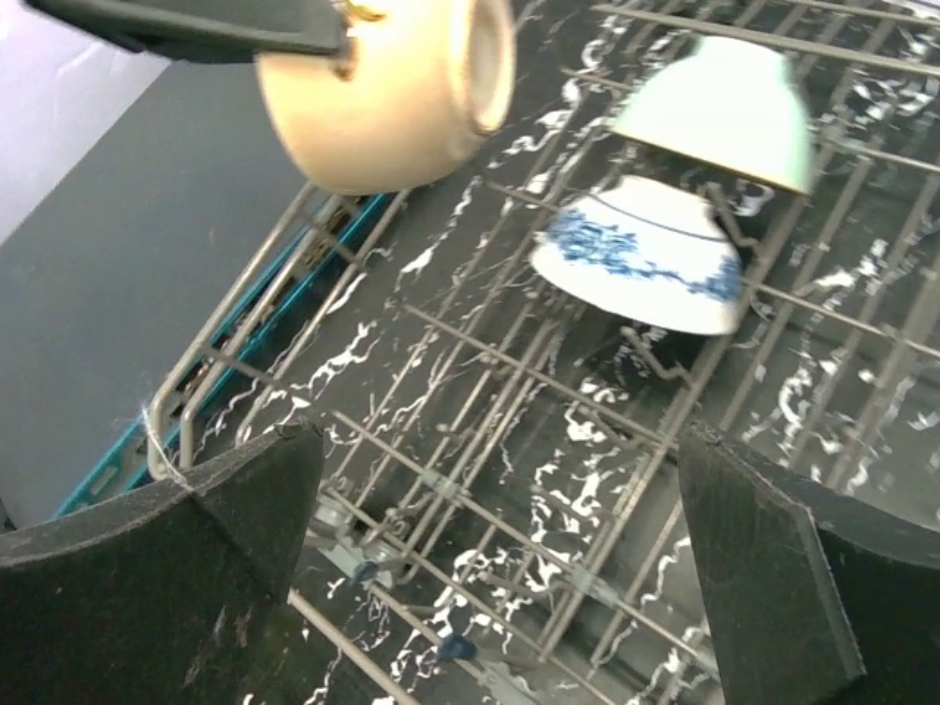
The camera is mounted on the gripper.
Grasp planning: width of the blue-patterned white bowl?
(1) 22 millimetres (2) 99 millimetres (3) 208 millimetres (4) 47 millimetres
(2)
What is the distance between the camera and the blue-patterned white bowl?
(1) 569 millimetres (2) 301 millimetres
(2)
